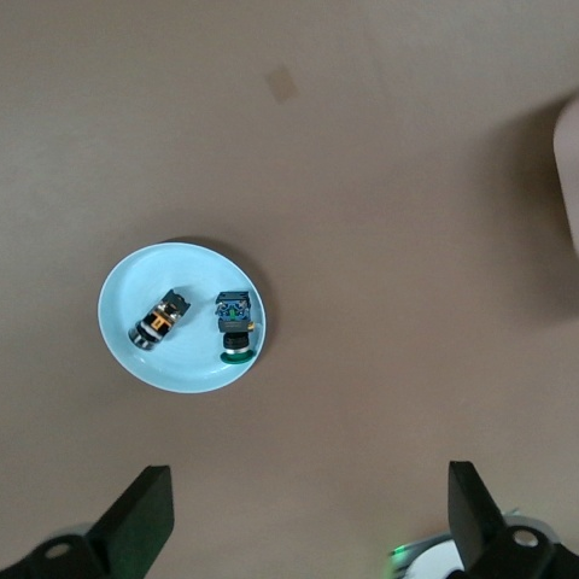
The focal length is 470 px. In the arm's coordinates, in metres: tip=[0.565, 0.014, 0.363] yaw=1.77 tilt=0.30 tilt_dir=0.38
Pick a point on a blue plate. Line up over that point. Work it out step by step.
Blue plate: at (185, 362)
Going straight down, the gripper lands at: (312, 223)
Error right in the picture ≈ -0.161 m
Error up in the picture ≈ -0.162 m
Picture right, in the arm's axes = (cos(yaw), sin(yaw)) = (cos(1.77), sin(1.77)) = (-0.198, 0.980)
Picture up, in the arm's axes = (-sin(yaw), cos(yaw)) = (-0.980, -0.198)
Move = error right × picture right + error up × picture up = -0.161 × (-0.198, 0.980) + (-0.162) × (-0.980, -0.198) = (0.191, -0.126) m
New position = tip + move = (0.565, 0.014) + (0.191, -0.126) = (0.756, -0.112) m
Distance to move = √(0.191² + (-0.126)²) = 0.229 m
Lined up already (within 0.02 m)? 0.229 ≥ 0.02, so no
